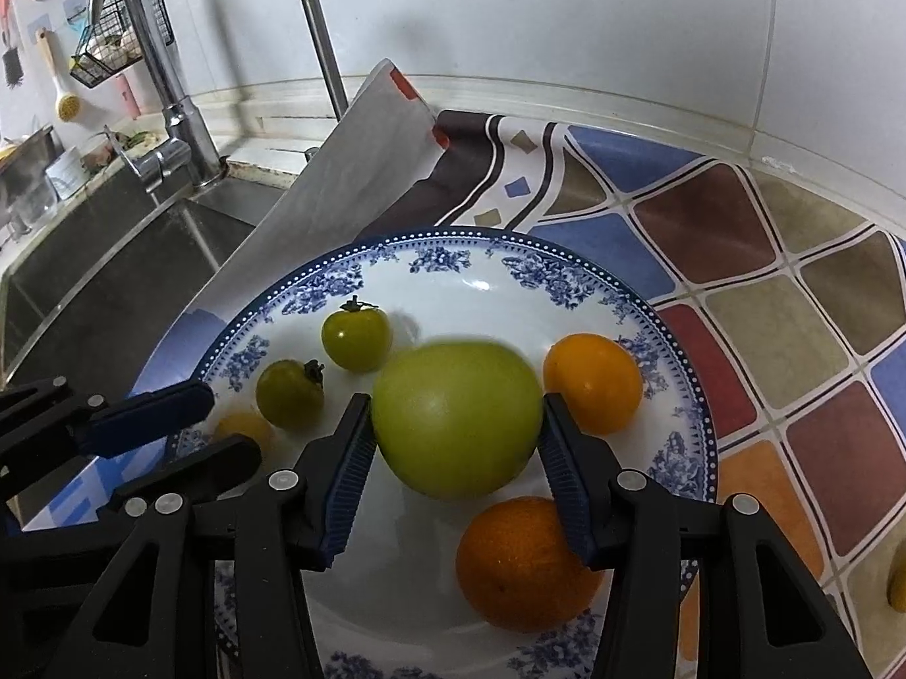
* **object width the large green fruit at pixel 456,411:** 4.5 cm
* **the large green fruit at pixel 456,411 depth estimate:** 9.5 cm
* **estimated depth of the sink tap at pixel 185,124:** 32.9 cm
